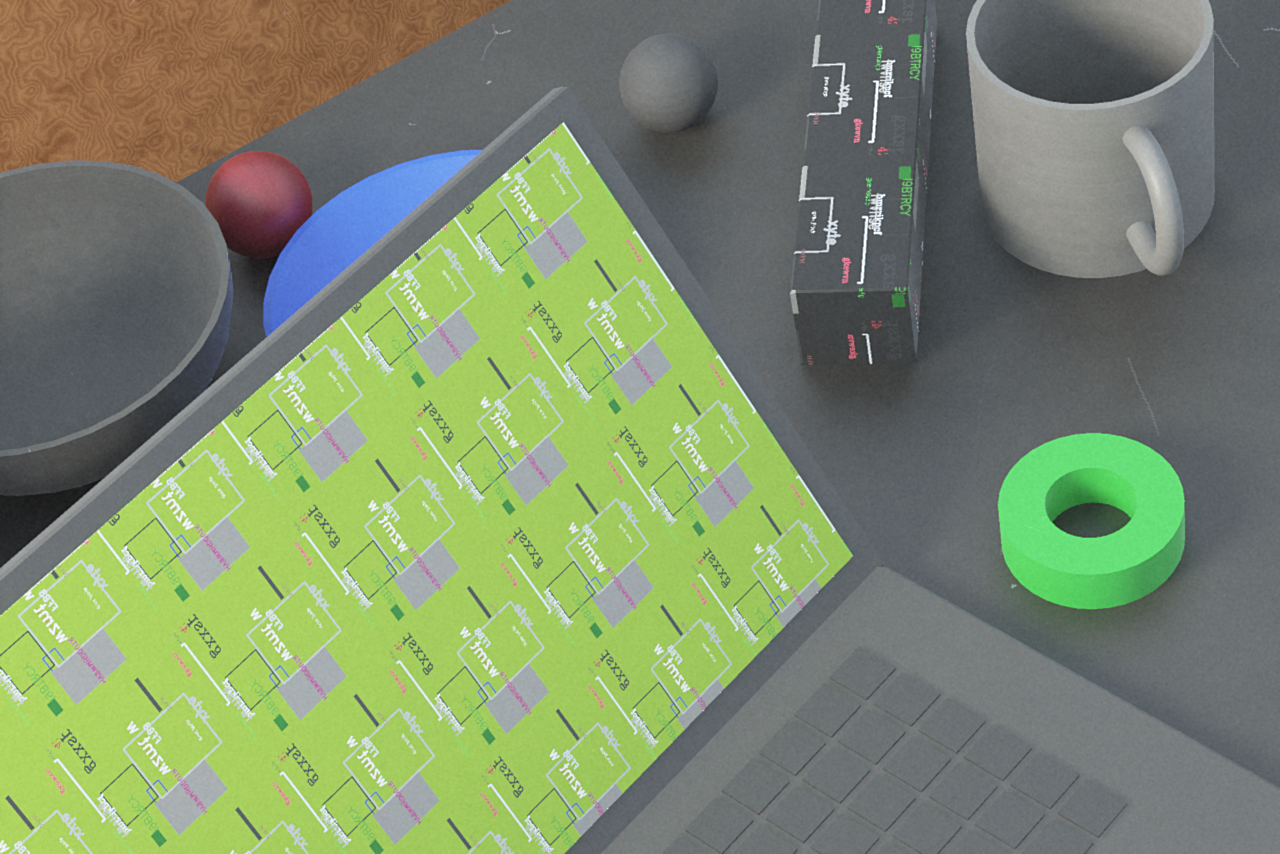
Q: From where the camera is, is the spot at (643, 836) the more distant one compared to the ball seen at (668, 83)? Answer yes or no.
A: No.
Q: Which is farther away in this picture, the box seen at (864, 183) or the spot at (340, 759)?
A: box seen at (864, 183)
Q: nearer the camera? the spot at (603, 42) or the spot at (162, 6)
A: spot at (603, 42)
